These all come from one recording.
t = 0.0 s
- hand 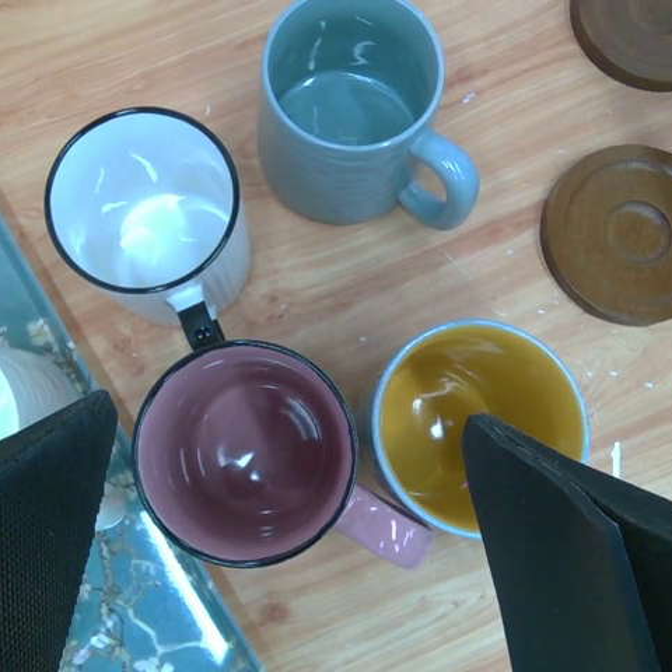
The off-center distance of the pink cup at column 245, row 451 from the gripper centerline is 0.025 meters to the left.
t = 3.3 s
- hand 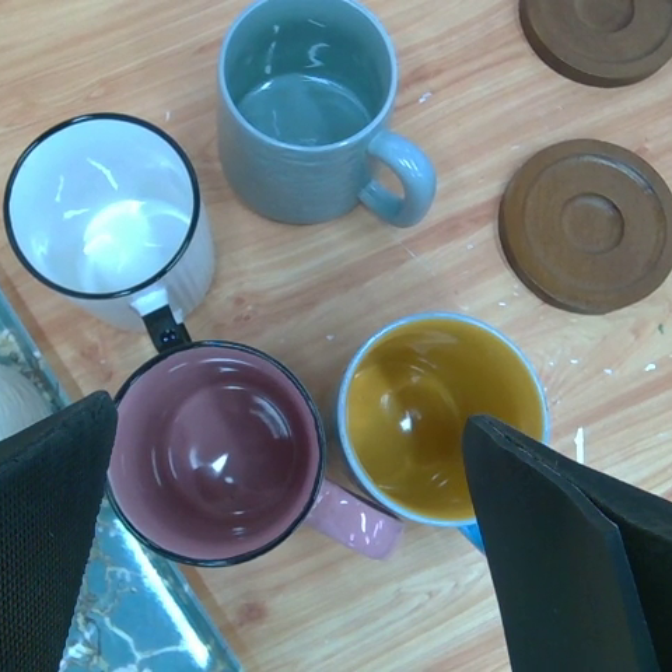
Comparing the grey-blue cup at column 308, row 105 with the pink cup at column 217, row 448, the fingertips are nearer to the pink cup.
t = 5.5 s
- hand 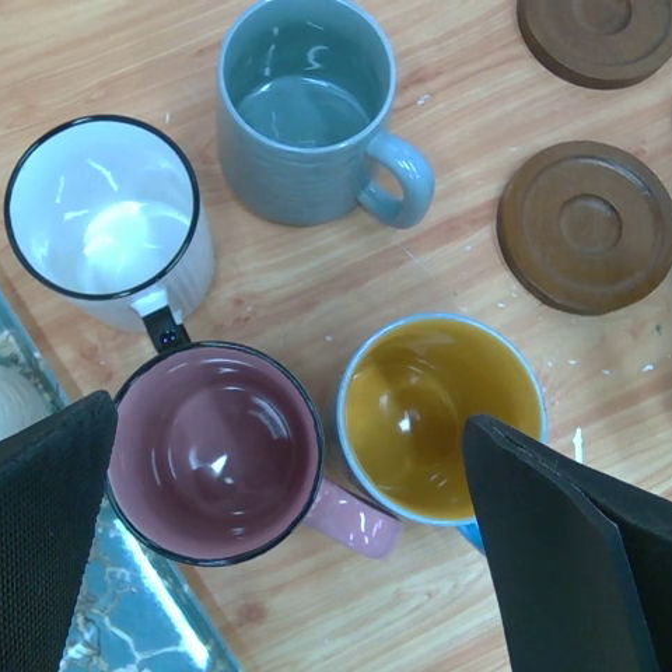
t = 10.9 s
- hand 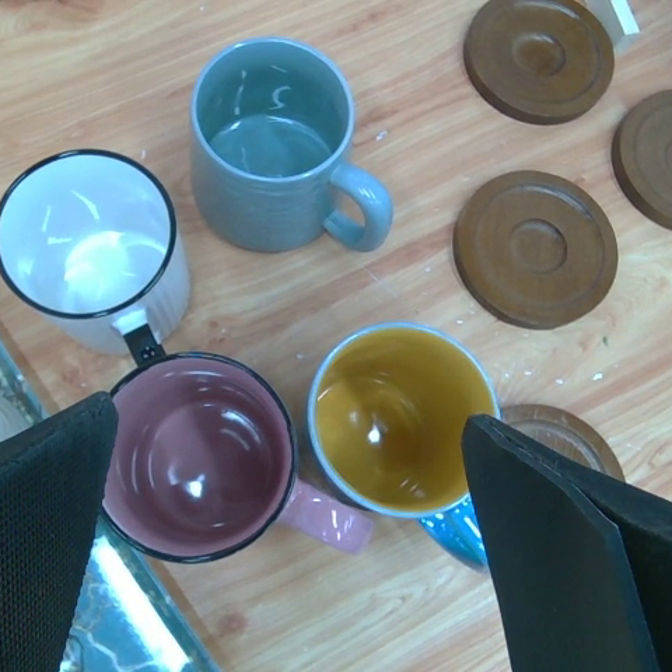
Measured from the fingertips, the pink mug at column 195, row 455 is 0.219 meters away.
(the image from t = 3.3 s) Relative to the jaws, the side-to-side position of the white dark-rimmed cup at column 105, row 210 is 0.103 meters to the left.
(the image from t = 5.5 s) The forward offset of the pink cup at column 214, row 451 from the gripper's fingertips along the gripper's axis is 0.089 meters.
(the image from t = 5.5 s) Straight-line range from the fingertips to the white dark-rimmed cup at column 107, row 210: 0.222 meters.
